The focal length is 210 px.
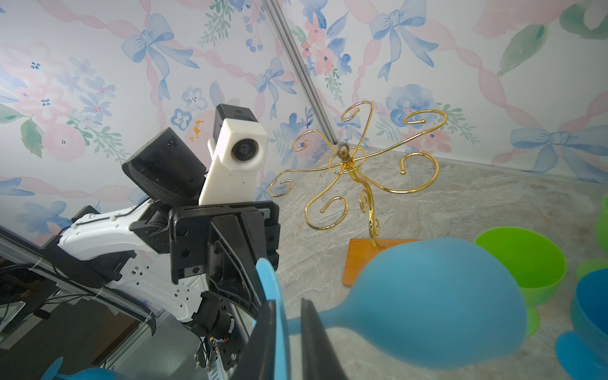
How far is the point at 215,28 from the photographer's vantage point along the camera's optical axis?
67.2 centimetres

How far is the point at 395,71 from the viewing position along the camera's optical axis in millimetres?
589

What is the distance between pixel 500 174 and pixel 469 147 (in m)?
0.097

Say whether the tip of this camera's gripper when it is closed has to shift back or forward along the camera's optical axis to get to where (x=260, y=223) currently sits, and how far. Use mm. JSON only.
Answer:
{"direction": "forward", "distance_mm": 85}

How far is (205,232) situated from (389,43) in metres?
0.636

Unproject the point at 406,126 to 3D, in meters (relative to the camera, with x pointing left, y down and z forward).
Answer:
(-0.380, -0.190, 0.679)

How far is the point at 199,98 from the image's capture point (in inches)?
27.26

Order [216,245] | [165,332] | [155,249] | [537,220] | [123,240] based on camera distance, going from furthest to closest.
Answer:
[165,332], [537,220], [123,240], [155,249], [216,245]

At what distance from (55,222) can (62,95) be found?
328 mm

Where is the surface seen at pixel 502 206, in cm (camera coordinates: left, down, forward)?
(-47.1, 3.4, 46.5)

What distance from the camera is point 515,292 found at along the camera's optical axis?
0.129 meters

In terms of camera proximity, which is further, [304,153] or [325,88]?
[304,153]

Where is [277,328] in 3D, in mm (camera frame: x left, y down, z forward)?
(4, 46, 75)

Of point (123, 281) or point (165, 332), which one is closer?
point (123, 281)

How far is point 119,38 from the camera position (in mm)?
556

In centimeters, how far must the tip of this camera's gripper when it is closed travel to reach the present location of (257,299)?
4.4

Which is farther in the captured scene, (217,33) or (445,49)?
(217,33)

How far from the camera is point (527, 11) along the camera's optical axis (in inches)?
14.09

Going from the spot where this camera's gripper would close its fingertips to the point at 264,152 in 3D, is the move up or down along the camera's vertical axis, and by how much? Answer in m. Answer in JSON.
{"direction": "up", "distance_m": 0.079}

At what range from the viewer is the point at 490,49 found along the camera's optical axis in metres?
0.420

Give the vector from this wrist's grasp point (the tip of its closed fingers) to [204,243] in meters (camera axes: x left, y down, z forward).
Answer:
(0.069, -0.009, 0.085)

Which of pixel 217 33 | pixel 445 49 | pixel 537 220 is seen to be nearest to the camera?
pixel 537 220

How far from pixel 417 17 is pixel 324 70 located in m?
0.352

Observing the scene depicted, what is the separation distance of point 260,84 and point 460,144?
666 mm

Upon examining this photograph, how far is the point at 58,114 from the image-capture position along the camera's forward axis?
0.539m

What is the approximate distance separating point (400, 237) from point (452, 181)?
204 millimetres

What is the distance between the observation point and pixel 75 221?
37.4 cm
